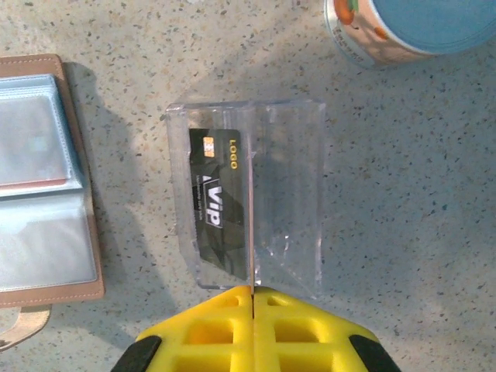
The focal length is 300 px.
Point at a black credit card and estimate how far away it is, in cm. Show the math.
Location: (215, 156)
Edges: (215, 129), (220, 267)
Size in pixels = √((220 − 215)² + (267 − 129)²) = 138 px
Actual size ≈ 8.3 cm
Depth = focal length × actual size / size in pixels = 300 × 8.3 / 138 = 18.0 cm
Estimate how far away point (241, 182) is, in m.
0.157
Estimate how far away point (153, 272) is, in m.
0.221
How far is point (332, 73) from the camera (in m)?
0.192
